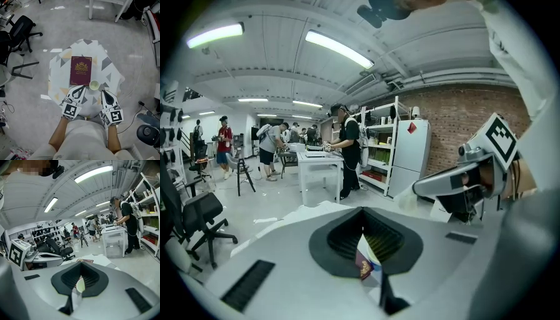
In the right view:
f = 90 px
From where the picture was taken, the point at (432, 114) is about 1.6 m away.
Between the point at (325, 204) and the point at (302, 155), the one more in the foreground is the point at (325, 204).
Measured in 3D, the distance from the point at (331, 173) to the point at (325, 204) is 0.9 m.
The distance from the camera to the point at (312, 133) is 3.4 m.
